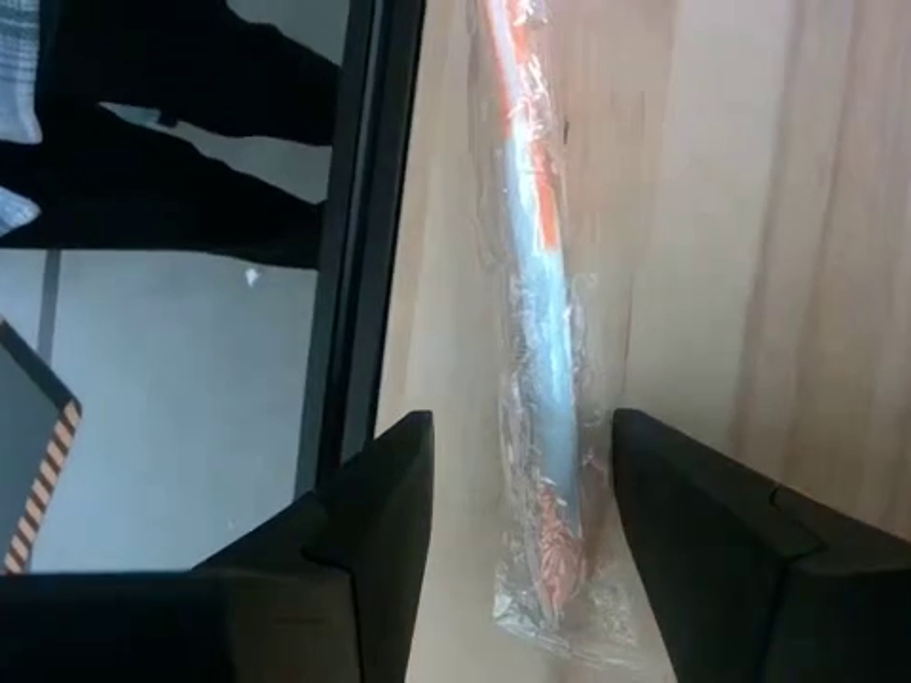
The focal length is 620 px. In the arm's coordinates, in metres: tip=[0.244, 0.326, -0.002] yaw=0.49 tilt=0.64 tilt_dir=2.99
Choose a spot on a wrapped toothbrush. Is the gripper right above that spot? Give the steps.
Wrapped toothbrush: at (538, 342)
Spot straight below the gripper: (536, 440)
Offset right in the picture ≈ 0.000 m
Offset up in the picture ≈ 0.017 m
Picture right, in the arm's axes = (cos(yaw), sin(yaw)) = (cos(0.49), sin(0.49)) = (0.882, 0.471)
Picture up, in the arm's axes = (-sin(yaw), cos(yaw)) = (-0.471, 0.882)
Move = offset right * picture right + offset up * picture up = 0.000 * (0.882, 0.471) + 0.017 * (-0.471, 0.882) = (-0.008, 0.015) m
Target = tip + move = (0.244, 0.326) + (-0.008, 0.015) = (0.236, 0.341) m
Length of the move = sqrt((-0.008)^2 + 0.015^2) = 0.017 m
Lined up (within 0.02 m)? 0.017 < 0.02, so yes
